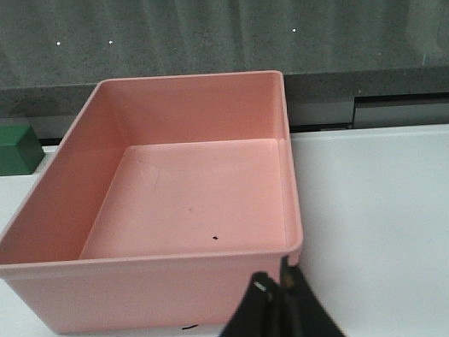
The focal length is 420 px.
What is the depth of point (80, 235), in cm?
44.7
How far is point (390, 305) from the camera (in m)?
0.389
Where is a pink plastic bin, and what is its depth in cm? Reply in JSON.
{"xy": [164, 199], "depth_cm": 50.9}
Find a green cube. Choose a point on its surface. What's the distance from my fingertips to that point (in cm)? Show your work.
Where the fingertips would meet: at (281, 303), depth ≈ 11.7 cm
Green cube: at (21, 152), depth ≈ 55.2 cm
Ahead = object depth - fingertip depth = 55.2 - 11.7 = 43.5 cm
Right of the fingertips ≈ -32.6 cm
Down from the fingertips ≈ -7.7 cm
Total distance = √(ahead² + right² + down²) = √(43.5² + (-32.6)² + (-7.7)²) = 54.9 cm
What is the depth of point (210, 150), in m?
0.584
